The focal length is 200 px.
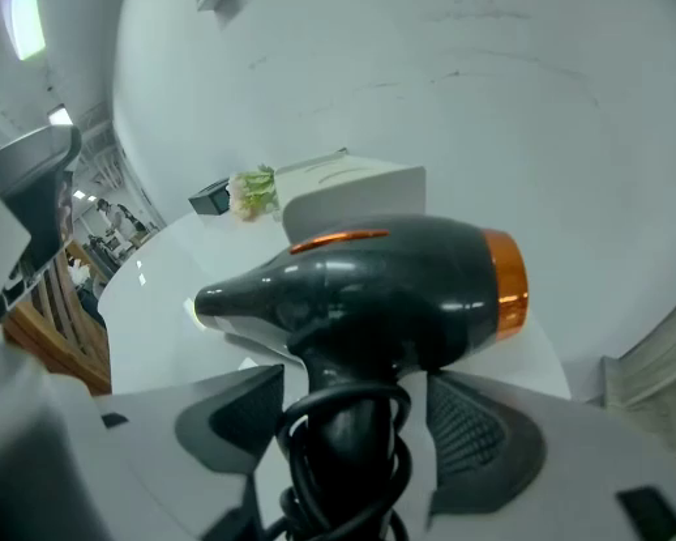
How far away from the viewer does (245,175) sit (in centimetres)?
40.9

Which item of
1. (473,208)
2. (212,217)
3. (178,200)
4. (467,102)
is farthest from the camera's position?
(178,200)

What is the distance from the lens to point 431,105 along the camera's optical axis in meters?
0.222

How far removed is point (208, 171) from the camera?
0.712 meters

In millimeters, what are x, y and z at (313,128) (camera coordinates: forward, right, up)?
(357, -53, 292)

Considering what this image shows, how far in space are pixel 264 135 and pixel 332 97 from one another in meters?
0.233

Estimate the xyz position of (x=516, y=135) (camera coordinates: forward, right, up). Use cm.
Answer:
(17.9, 24.3, 18.9)

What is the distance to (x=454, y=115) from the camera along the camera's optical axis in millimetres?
214

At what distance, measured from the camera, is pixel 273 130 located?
41.2cm

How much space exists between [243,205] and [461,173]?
0.443 meters

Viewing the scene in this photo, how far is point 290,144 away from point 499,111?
1.370 ft

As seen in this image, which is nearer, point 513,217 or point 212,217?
point 513,217

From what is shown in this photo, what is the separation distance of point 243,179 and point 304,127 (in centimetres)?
17.9

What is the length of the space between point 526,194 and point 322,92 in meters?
0.390

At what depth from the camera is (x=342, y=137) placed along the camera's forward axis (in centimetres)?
34.1

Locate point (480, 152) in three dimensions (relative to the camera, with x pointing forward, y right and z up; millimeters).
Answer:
(226, 210, 178)

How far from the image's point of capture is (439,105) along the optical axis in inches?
8.49

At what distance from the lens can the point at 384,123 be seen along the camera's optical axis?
0.921 ft

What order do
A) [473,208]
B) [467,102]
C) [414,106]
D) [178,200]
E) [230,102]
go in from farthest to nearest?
[178,200] > [230,102] > [473,208] > [414,106] > [467,102]

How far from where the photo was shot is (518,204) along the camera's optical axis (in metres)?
0.234

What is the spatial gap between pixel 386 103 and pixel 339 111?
0.092m

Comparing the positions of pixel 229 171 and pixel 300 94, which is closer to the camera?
pixel 300 94

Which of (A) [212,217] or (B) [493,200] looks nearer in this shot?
(B) [493,200]
